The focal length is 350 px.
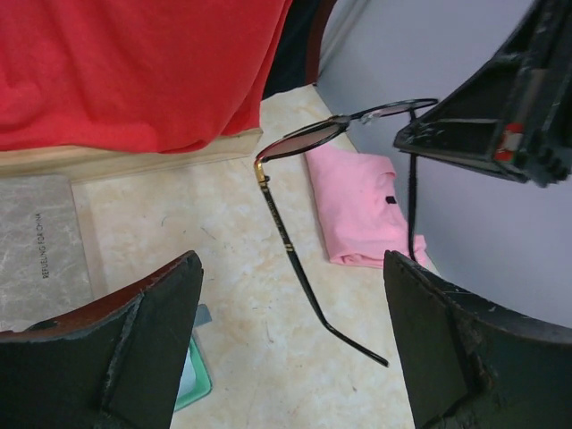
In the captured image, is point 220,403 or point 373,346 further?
point 373,346

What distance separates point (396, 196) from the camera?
685 millimetres

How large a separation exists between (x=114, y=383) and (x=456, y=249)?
0.68m

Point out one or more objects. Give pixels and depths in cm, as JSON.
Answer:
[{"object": "grey case", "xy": [36, 234], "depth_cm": 31.5}]

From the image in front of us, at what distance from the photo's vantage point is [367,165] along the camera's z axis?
64.6 cm

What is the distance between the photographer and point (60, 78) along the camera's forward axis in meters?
0.35

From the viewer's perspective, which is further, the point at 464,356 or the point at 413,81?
the point at 413,81

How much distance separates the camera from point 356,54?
0.75m

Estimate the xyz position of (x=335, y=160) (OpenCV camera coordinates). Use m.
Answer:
(0.077, -0.094, 0.601)

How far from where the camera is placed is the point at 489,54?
1.829ft

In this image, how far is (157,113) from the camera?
0.38 m

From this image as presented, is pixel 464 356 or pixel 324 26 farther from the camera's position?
pixel 324 26

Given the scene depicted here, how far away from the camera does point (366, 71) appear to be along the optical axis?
735 mm

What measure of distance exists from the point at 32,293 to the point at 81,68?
22.0 centimetres

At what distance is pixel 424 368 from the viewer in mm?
102

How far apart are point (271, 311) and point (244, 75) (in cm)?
26.6

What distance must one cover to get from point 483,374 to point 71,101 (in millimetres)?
429

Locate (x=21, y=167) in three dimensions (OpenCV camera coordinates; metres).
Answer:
(-0.260, -0.046, 0.333)
